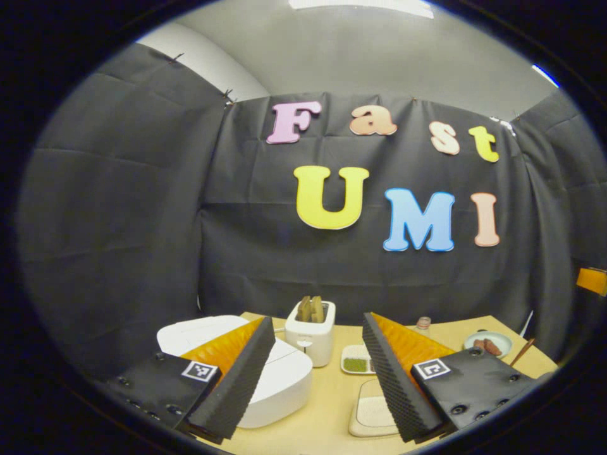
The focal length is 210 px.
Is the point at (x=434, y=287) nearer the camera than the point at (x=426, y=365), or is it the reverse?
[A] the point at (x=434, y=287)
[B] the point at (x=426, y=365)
[B] the point at (x=426, y=365)
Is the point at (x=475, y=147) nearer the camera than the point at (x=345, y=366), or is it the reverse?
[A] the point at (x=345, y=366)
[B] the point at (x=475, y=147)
[A] the point at (x=345, y=366)
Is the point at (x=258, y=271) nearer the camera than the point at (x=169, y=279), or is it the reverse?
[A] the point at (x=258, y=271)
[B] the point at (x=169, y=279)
[B] the point at (x=169, y=279)
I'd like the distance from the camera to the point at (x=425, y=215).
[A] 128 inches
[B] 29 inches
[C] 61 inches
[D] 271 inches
[B] 29 inches
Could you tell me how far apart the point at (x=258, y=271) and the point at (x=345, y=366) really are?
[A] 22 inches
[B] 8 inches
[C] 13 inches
[A] 22 inches
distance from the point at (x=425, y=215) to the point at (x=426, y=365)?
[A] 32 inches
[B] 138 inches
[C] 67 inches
[A] 32 inches
